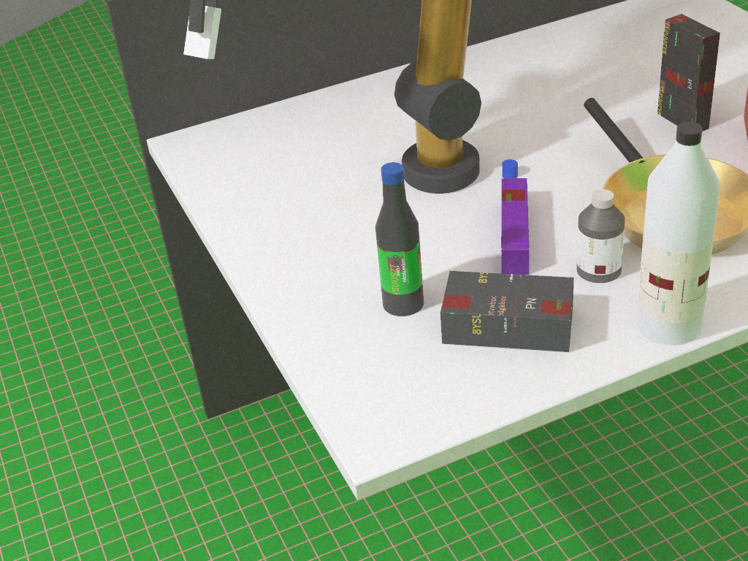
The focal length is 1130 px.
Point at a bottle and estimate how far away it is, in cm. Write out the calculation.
Position in the image: (678, 241)
Endpoints: (644, 229), (713, 237)
Size in the image = sqrt((713 - 644)^2 + (237 - 229)^2) = 69 px
True size ≈ 8.5 cm
Depth = focal length * true size / size in the image = 1130 * 8.5 / 69 = 139.2 cm
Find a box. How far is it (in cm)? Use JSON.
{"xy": [205, 39], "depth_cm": 152.7}
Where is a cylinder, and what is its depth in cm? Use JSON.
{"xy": [510, 169], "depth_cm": 185.0}
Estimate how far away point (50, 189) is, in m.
3.320
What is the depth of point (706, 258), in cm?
144.1
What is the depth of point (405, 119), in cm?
204.8
